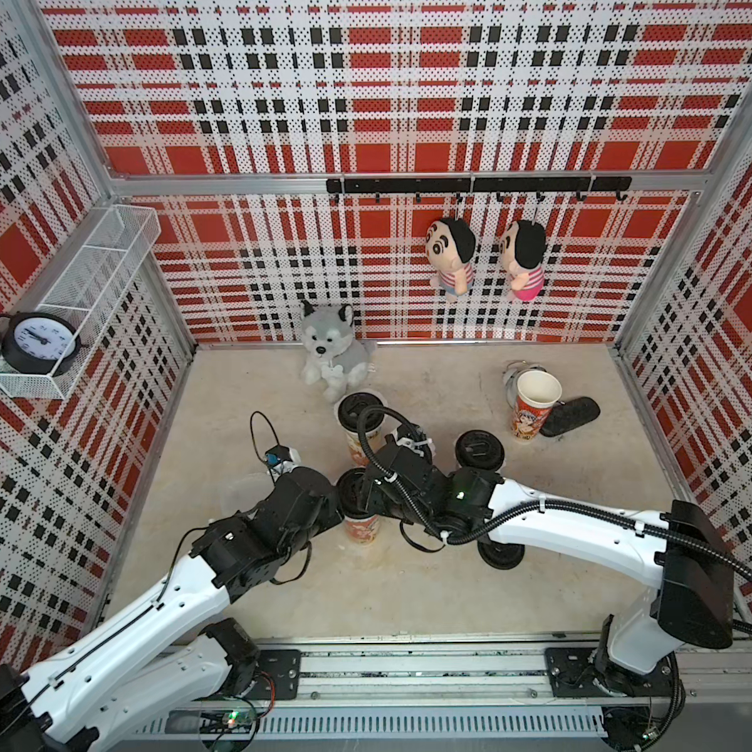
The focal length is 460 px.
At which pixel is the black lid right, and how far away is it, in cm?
(483, 445), 82.3 cm
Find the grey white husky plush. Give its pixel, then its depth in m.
(337, 357), 1.050 m
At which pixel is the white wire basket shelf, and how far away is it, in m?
(60, 341), 0.676 m
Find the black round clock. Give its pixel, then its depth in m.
(38, 343), 0.652 m
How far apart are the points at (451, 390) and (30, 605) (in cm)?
89.7
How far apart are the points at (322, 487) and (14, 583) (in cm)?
51.5
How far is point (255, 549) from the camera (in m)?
0.526
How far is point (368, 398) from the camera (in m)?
0.897
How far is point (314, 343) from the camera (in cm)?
101.8
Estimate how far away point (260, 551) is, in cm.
54.5
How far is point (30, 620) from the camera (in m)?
0.720
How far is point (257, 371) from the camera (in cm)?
119.4
